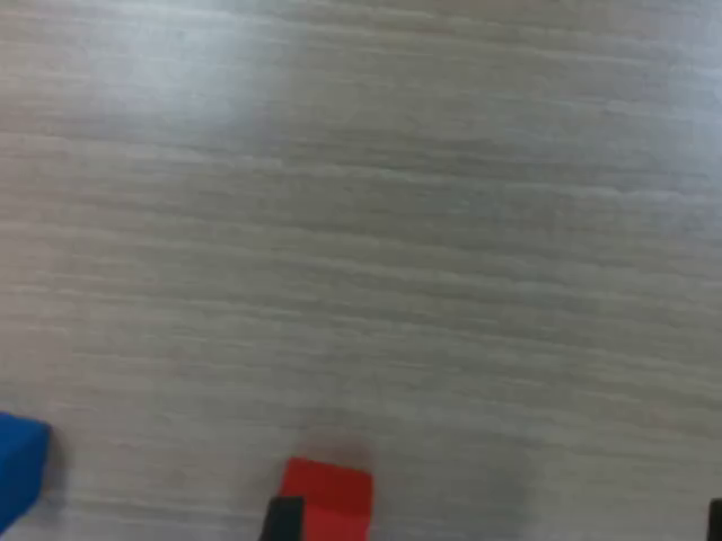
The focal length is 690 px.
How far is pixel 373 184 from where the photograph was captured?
0.619 ft

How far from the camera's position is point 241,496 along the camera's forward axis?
20.5cm

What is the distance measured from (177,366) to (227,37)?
9.2cm

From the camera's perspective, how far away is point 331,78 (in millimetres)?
185

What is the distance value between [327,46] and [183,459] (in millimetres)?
124

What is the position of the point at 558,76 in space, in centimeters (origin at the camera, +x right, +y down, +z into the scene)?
(5.2, -5.2, 18.2)

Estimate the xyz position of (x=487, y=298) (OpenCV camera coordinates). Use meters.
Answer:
(0.036, 0.007, 0.192)

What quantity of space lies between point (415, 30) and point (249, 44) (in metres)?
0.044

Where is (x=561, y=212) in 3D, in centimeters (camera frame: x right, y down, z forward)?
(5.5, -1.6, 18.8)

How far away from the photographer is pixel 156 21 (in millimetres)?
184

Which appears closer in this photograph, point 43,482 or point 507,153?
point 507,153

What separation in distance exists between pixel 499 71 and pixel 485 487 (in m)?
0.117

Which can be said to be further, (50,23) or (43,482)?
(43,482)

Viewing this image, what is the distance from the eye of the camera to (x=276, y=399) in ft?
0.655

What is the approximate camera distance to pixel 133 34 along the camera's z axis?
18.5 cm

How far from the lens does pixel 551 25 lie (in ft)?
0.593

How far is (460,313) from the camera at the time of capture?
0.635 feet

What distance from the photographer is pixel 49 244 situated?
195 millimetres

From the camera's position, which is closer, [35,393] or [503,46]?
[503,46]

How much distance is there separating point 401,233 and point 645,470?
98mm

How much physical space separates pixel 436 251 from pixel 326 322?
37mm
